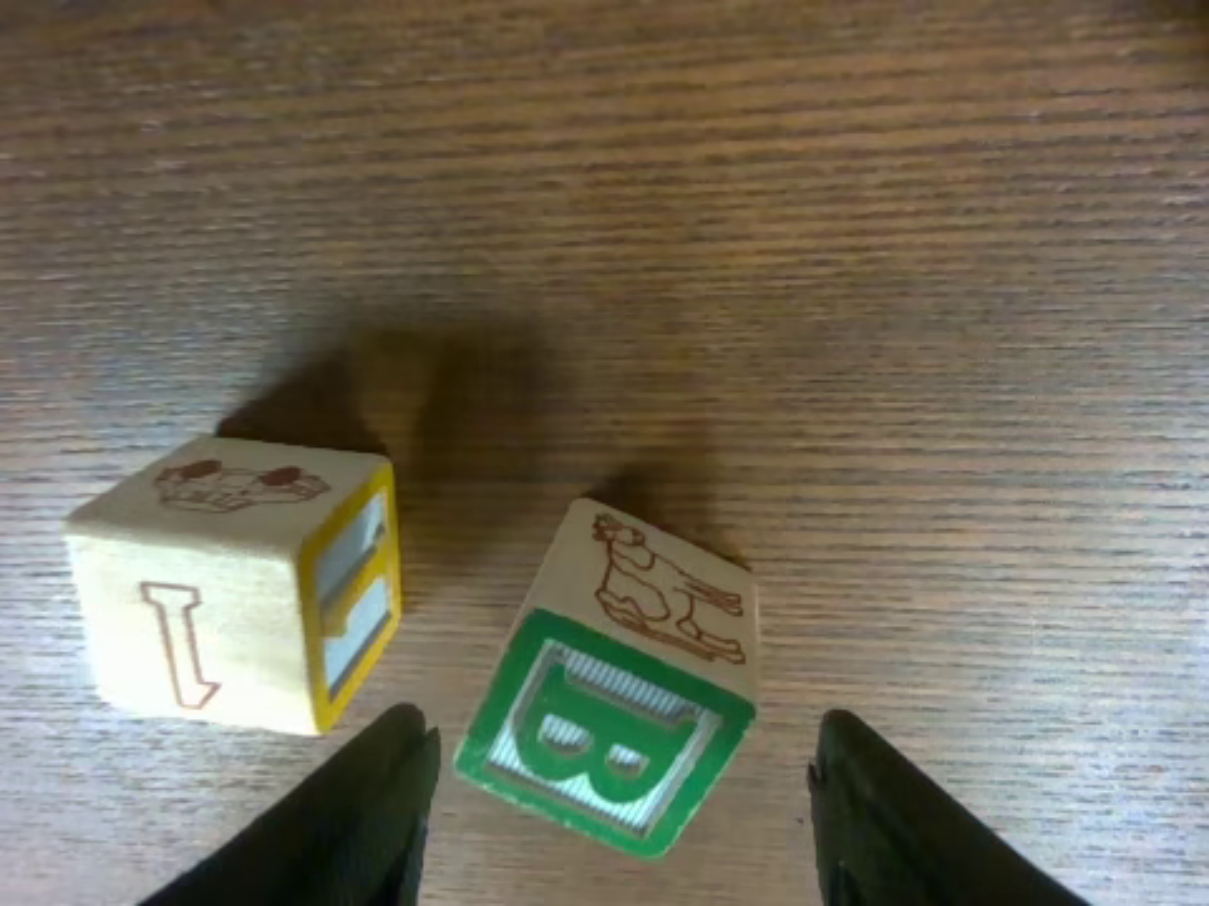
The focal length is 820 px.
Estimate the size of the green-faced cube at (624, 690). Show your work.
Actual size ≈ 4.0 cm
Edge pixels: (563, 825), (691, 546)
Size in pixels = √((691 − 563)² + (825 − 546)²) = 307 px
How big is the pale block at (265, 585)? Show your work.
Actual size ≈ 4.3 cm
Edge pixels: (74, 564), (400, 601)
Size in pixels = √((400 − 74)² + (601 − 564)²) = 328 px
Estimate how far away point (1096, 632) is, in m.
0.117
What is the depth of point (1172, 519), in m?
0.110
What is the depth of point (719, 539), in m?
0.119
